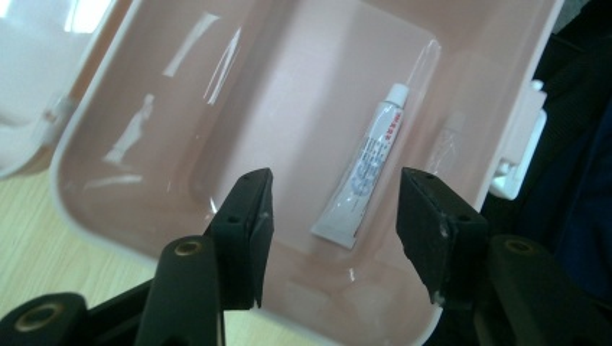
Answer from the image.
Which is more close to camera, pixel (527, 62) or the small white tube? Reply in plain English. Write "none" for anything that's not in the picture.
Between the small white tube and pixel (527, 62), the nearer to the camera turns out to be pixel (527, 62).

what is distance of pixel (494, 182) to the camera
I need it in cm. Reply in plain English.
The camera sees pixel (494, 182) at a depth of 13.9 cm.

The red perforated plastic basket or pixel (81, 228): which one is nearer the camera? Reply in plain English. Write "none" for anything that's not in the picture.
none

